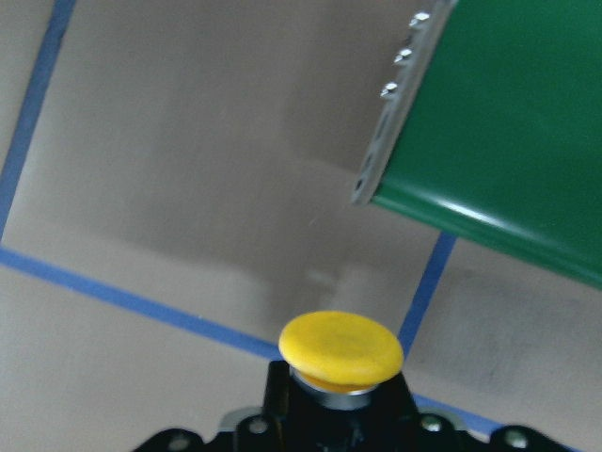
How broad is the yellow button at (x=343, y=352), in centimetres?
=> 4.0 centimetres, roughly.
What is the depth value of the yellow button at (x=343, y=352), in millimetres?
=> The yellow button at (x=343, y=352) sits about 137 millimetres away.
